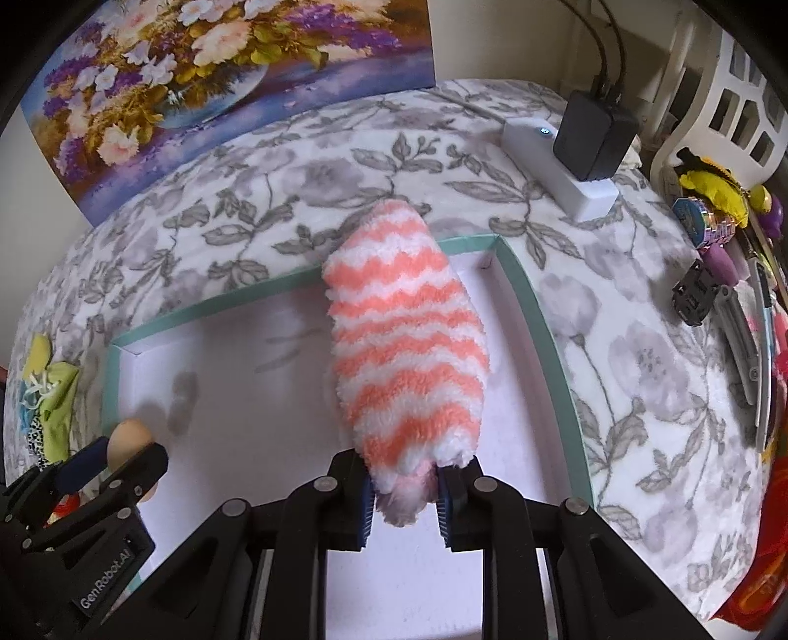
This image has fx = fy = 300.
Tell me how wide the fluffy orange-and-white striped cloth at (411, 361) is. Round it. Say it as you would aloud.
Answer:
Six centimetres
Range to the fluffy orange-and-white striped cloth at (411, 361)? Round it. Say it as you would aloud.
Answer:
Eleven centimetres
